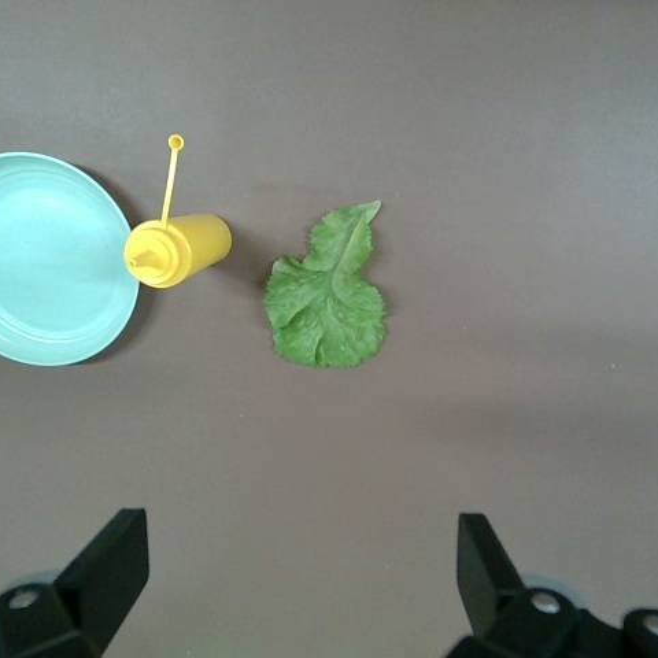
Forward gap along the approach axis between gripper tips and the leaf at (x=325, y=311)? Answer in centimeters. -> 35.7 centimeters
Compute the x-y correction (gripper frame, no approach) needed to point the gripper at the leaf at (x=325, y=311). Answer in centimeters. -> 0.2 centimeters left and 3.7 centimeters up
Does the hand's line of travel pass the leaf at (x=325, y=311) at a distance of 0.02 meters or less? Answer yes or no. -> No
